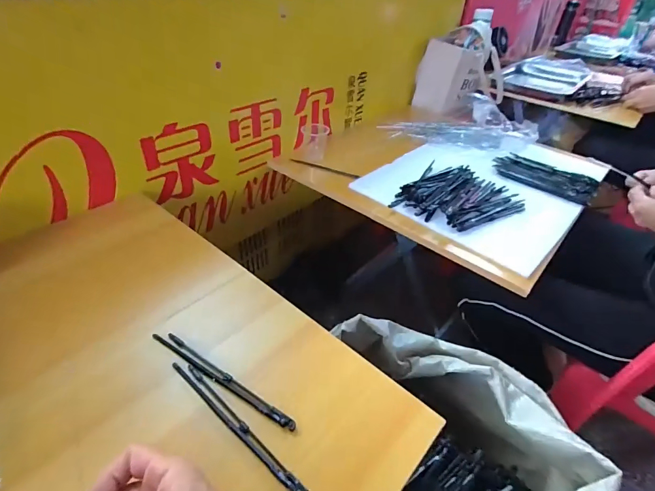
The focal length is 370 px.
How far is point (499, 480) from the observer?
1.473ft

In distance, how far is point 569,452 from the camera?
0.403m

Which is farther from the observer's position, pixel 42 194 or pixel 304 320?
pixel 42 194

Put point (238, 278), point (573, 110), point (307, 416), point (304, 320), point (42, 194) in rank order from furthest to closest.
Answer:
point (573, 110) → point (42, 194) → point (238, 278) → point (304, 320) → point (307, 416)

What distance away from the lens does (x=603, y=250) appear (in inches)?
26.50

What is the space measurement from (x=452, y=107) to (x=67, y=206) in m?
1.039

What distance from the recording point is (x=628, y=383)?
57.6 centimetres

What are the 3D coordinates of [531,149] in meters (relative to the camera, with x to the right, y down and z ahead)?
(0.486, -0.229, 0.883)

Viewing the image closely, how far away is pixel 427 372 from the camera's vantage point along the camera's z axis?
0.512 metres

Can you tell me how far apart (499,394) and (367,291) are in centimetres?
66.0

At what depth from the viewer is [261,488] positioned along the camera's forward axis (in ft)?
0.978

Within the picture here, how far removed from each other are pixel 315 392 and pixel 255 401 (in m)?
0.058

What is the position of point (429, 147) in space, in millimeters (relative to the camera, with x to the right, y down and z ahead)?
(246, -236, 891)

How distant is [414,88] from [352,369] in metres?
1.036

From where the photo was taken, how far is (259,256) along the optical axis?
1.082 m

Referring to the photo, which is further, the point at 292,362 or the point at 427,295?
the point at 427,295

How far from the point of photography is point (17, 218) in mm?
534

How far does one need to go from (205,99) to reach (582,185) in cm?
76.0

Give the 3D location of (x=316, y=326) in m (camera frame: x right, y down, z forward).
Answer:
(-0.013, 0.093, 0.430)

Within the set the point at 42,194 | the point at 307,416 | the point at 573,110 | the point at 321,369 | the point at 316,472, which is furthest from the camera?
the point at 573,110

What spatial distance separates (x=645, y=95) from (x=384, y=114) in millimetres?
742

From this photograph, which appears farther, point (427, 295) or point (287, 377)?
point (427, 295)

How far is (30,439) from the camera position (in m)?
0.317
